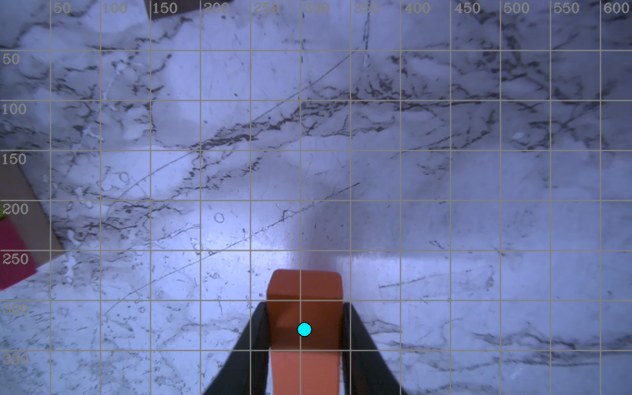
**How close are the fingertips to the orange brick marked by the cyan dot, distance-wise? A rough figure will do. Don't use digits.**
One centimetre.

